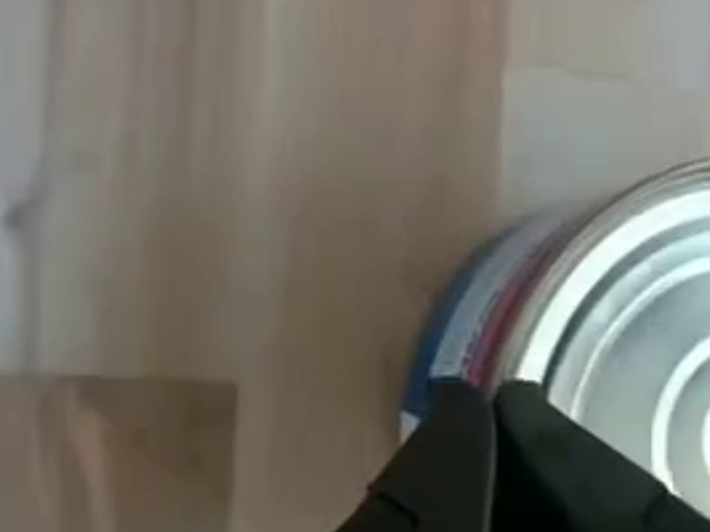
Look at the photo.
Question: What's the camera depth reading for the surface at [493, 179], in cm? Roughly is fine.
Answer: 15

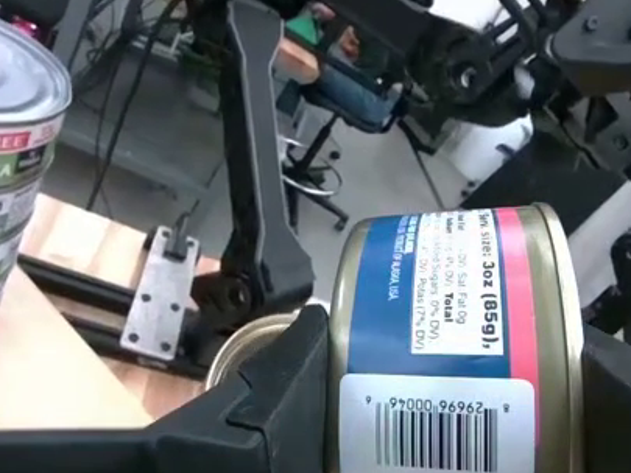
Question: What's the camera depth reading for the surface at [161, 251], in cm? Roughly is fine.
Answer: 60

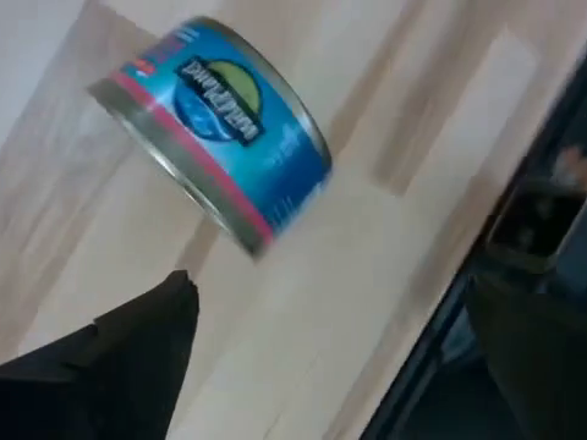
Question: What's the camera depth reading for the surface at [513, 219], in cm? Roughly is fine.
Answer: 21

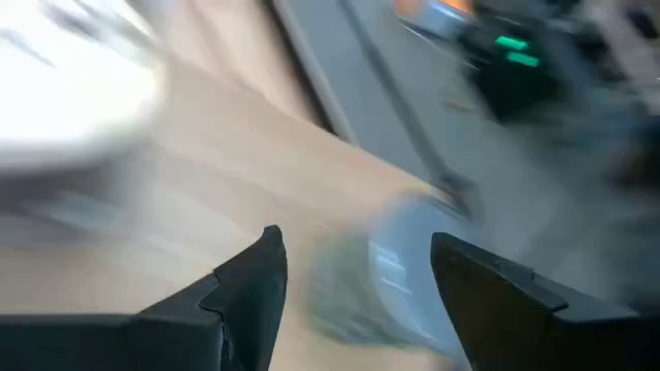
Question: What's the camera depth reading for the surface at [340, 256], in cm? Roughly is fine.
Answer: 26

